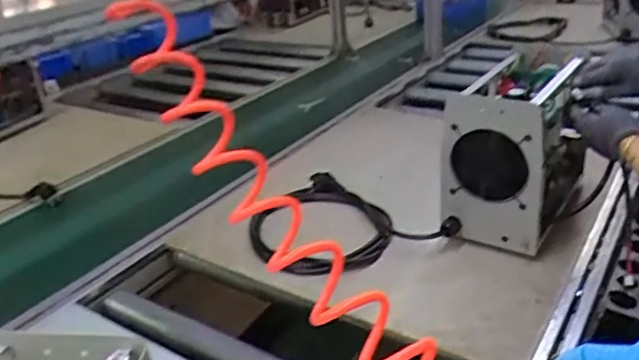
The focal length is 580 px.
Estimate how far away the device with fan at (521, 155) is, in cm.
89.9
